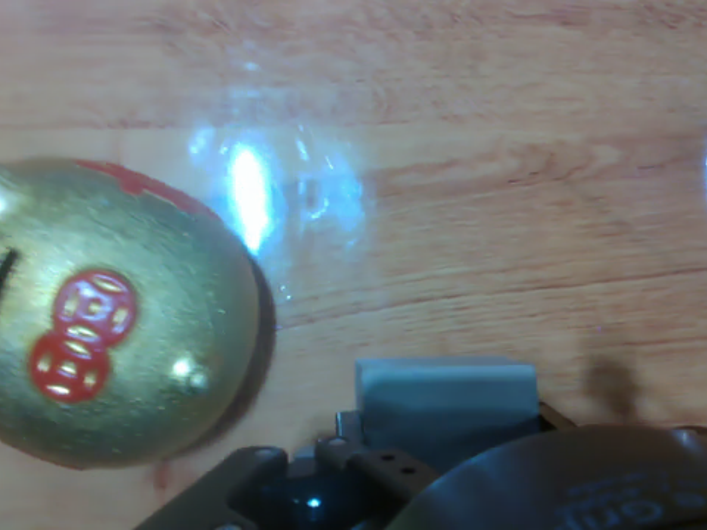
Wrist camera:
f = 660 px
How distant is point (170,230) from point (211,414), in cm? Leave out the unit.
8.2

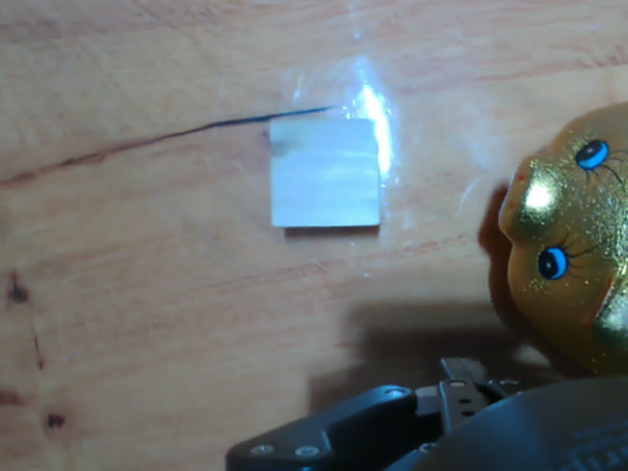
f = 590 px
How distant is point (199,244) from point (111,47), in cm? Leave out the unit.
11.4

